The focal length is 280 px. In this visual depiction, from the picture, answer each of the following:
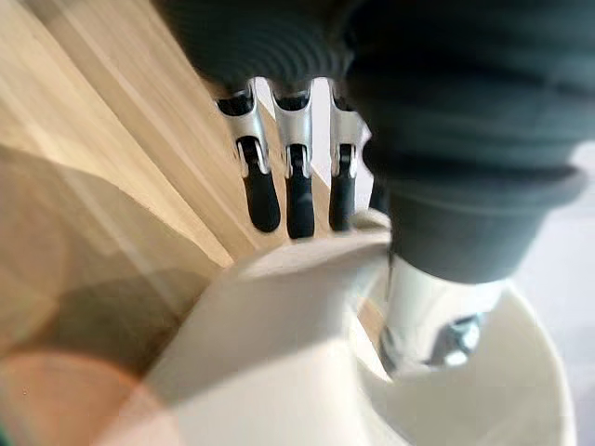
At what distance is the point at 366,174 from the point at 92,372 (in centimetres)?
19.1

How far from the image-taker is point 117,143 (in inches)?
5.16

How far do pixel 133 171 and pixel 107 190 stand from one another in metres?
0.01

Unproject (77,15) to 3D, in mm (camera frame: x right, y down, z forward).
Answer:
(-111, -105, 135)

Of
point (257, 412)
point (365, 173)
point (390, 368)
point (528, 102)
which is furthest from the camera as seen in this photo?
point (365, 173)

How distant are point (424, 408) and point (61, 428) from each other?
13.9 cm

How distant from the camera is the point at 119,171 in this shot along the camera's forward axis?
129 millimetres

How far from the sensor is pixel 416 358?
0.08 meters

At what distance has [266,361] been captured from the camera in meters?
0.07

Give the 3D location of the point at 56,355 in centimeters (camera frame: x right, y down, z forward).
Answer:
(-8.0, 4.0, 9.0)

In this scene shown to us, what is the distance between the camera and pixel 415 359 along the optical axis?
8.0cm

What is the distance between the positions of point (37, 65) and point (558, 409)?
0.798 feet

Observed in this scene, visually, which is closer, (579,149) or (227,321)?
(227,321)

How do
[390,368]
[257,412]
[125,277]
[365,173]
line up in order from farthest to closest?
1. [365,173]
2. [125,277]
3. [390,368]
4. [257,412]

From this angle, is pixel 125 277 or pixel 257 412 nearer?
pixel 257 412

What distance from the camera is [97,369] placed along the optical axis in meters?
0.09

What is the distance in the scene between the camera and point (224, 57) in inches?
2.62

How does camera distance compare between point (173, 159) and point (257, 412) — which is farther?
point (173, 159)

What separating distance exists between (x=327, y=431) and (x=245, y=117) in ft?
0.35

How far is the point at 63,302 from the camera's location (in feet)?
0.33

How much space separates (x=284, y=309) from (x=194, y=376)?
0.096 feet

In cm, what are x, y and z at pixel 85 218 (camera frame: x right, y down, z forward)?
(-9.0, -0.5, 11.5)

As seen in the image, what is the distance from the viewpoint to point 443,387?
12.4 cm
